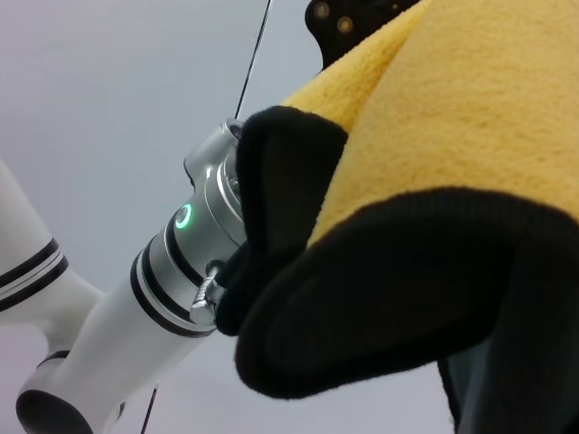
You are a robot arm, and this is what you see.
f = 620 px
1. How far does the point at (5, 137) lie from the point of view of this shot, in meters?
0.647 meters
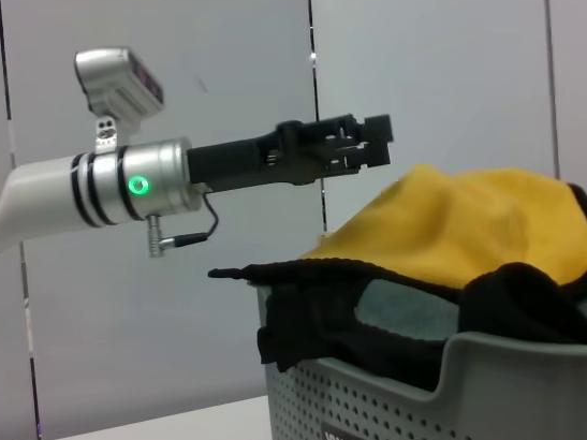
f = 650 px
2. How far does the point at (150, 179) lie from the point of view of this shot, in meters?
0.463 meters
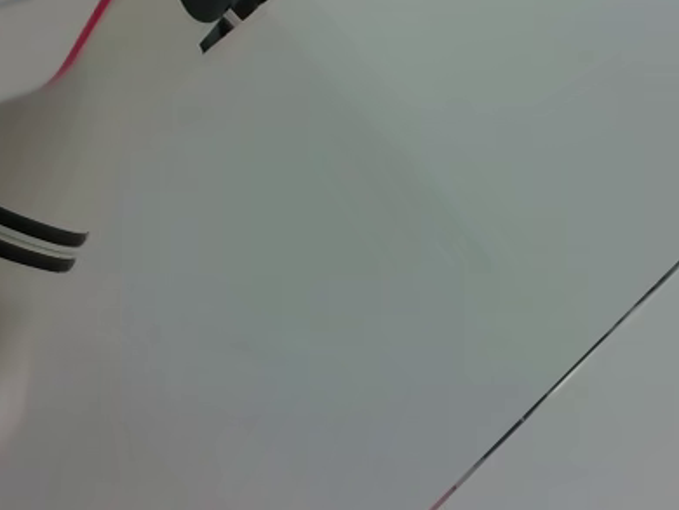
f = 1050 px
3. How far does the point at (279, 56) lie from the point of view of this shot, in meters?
0.888 meters
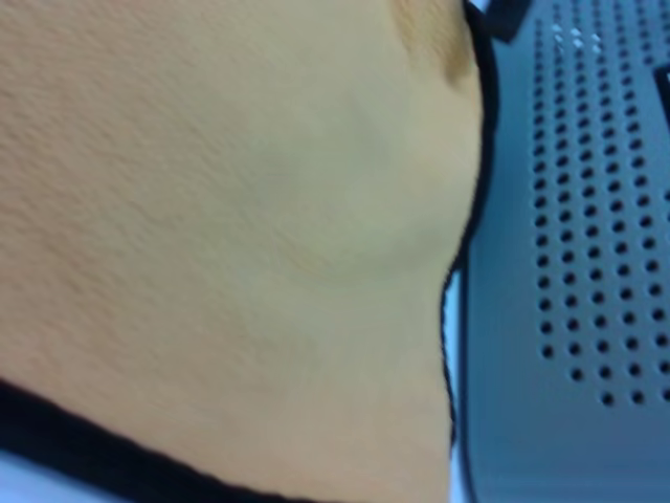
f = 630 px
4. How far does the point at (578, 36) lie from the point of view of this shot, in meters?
0.315 meters
